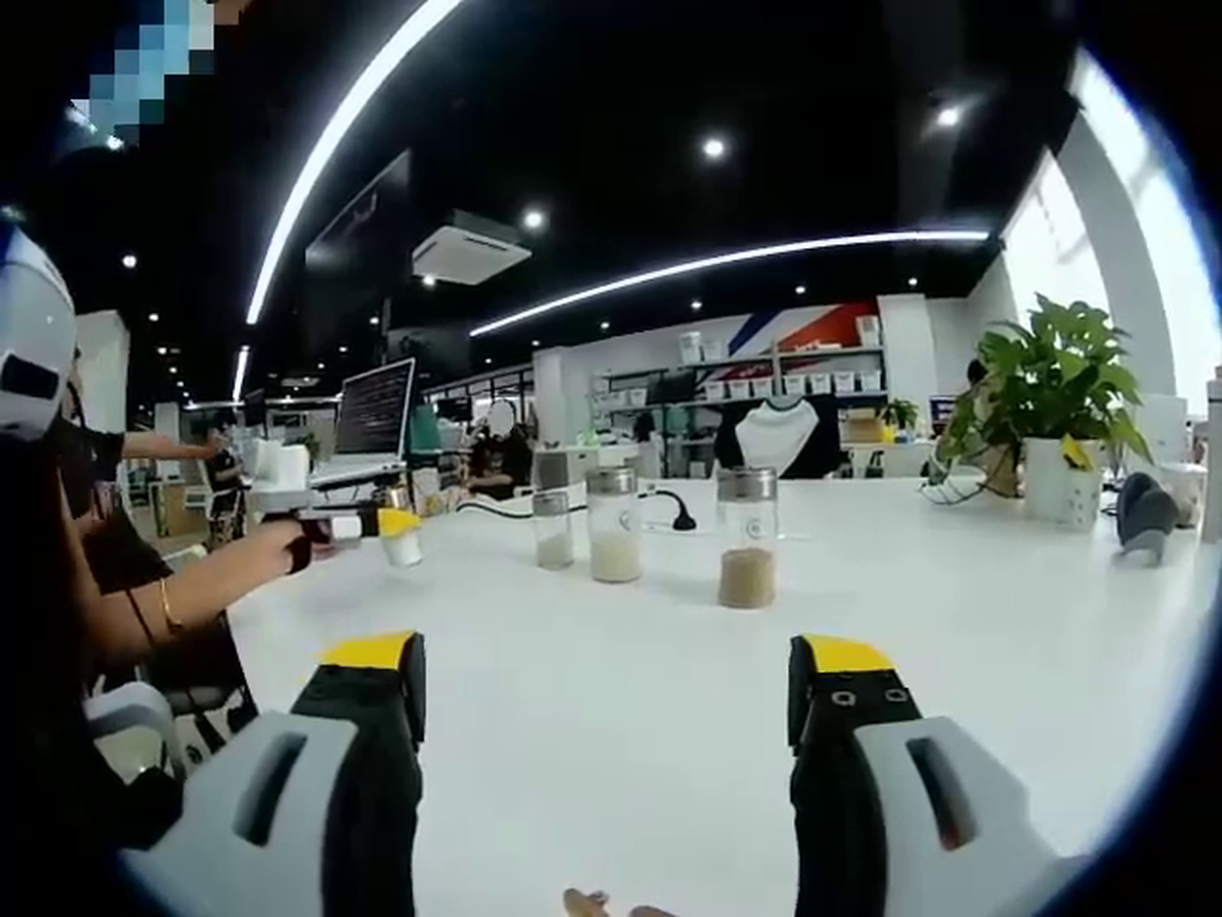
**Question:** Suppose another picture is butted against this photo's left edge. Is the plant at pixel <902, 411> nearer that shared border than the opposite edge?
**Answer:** no

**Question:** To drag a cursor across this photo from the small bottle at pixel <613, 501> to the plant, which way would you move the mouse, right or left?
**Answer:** right

